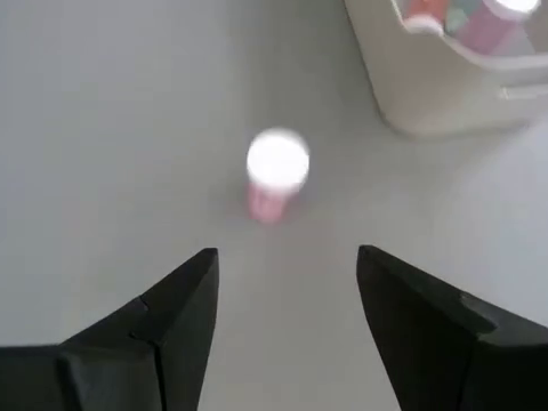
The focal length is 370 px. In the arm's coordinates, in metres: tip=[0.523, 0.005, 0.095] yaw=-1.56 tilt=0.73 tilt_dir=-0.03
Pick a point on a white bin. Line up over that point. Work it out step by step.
White bin: pixel (468, 79)
Going straight down, the gripper lands at: (274, 301)
Error right in the picture ~ 0.082 m
Error up in the picture ~ 0.086 m
Picture right, in the arm's axes = (cos(yaw), sin(yaw)) = (cos(-1.56), sin(-1.56)) = (0.011, -1.000)
Picture up, in the arm's axes = (-sin(yaw), cos(yaw)) = (1.000, 0.011)
Move = error right * picture right + error up * picture up = 0.082 * (0.011, -1.000) + 0.086 * (1.000, 0.011) = (0.087, -0.081) m
New position = tip + move = (0.523, 0.005) + (0.087, -0.081) = (0.610, -0.076) m
Distance to move = sqrt(0.087**2 + (-0.081)**2) = 0.119 m
Already lined up (within 0.02 m)? 0.119 >= 0.02, so no
